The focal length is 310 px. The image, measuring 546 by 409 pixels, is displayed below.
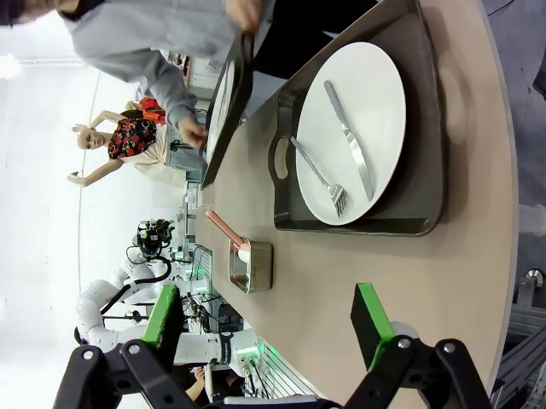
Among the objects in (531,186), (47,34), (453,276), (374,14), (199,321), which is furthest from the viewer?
(47,34)

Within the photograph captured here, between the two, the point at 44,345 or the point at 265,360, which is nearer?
the point at 265,360

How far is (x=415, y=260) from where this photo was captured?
0.309m

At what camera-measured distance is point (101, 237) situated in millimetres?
4077

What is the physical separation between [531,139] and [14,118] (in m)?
5.560

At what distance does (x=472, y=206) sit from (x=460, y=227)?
0.94 inches

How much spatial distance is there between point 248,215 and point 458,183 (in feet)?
2.105

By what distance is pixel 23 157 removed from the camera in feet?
11.344

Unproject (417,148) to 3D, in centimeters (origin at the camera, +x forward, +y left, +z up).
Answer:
(31.0, -15.7, 6.7)

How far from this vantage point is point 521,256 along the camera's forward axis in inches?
32.83

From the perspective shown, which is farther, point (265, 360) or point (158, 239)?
point (158, 239)

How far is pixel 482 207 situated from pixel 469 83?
0.396 ft

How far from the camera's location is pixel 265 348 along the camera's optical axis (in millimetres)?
1053

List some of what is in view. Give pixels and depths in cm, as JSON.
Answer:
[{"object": "resting tray", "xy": [427, 127], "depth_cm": 29.5}]

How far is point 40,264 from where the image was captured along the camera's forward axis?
3.673 m

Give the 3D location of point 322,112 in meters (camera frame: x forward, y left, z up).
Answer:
(0.481, -0.079, 0.158)

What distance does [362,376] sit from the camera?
366 mm

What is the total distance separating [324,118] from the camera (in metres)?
0.477
